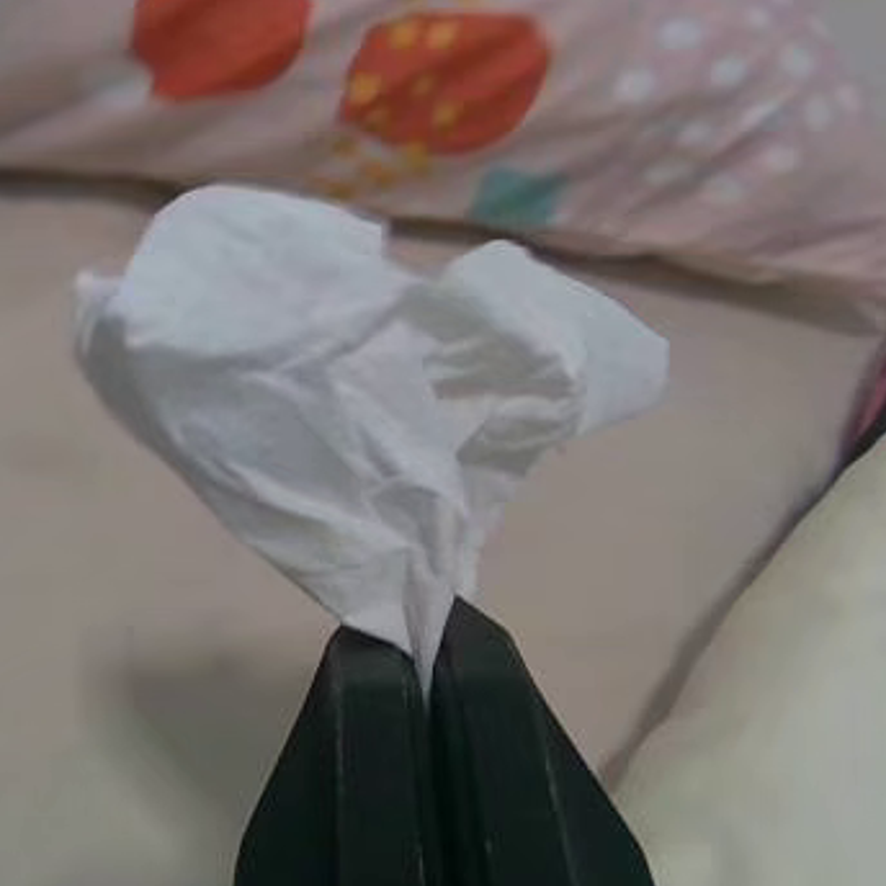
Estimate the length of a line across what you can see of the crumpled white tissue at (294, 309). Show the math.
Actual size: about 4.6 cm
Opposite edges: (168, 203), (514, 492)
Apparent size = sqrt((514 - 168)^2 + (492 - 203)^2) = 451 px
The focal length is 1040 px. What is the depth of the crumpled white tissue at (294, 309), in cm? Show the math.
Depth = focal length * actual size / apparent size = 1040 * 4.6 / 451 = 10.6 cm
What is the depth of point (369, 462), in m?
0.10
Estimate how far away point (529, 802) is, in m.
0.07
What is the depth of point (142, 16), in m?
0.34
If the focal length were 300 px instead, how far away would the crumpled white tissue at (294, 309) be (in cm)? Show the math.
Depth = focal length * actual size / apparent size = 300 * 4.6 / 451 = 3.1 cm
